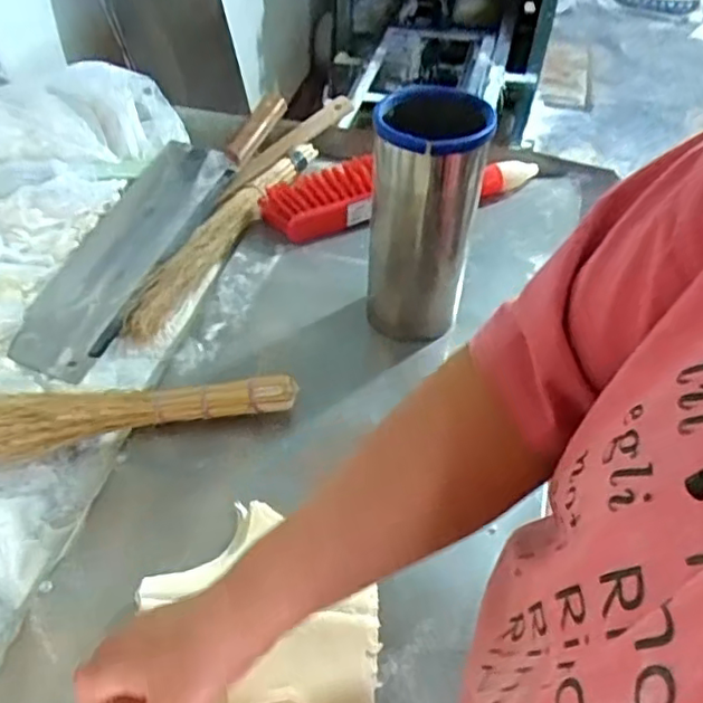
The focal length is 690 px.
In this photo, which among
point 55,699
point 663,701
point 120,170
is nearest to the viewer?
point 663,701

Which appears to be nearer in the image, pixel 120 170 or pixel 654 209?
pixel 654 209

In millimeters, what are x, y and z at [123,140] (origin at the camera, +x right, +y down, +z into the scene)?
(-276, -252, 829)

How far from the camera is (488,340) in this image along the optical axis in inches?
14.20

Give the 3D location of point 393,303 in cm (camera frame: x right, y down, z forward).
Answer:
(3.7, -4.2, 63.7)

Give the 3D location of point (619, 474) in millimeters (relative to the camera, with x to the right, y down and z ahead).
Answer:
(91, 43, 242)

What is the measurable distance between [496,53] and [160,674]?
1.891 meters

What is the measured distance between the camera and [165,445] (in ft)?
1.855

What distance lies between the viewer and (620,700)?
0.190 metres

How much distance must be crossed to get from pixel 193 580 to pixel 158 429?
148mm

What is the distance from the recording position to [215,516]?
51.8cm

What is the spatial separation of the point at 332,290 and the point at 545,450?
1.283ft

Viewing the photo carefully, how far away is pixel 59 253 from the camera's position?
75.4cm

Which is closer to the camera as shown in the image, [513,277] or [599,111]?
[513,277]

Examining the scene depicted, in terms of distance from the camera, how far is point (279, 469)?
54.5 cm

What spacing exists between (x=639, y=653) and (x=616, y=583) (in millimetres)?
38

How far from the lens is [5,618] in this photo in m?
0.484

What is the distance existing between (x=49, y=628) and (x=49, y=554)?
71 mm

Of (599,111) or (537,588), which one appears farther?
(599,111)

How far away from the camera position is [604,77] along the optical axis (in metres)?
2.506

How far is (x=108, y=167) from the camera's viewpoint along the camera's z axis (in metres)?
0.806

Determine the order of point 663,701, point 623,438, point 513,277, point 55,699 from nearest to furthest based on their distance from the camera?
point 663,701 < point 623,438 < point 55,699 < point 513,277

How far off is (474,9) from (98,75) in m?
1.683
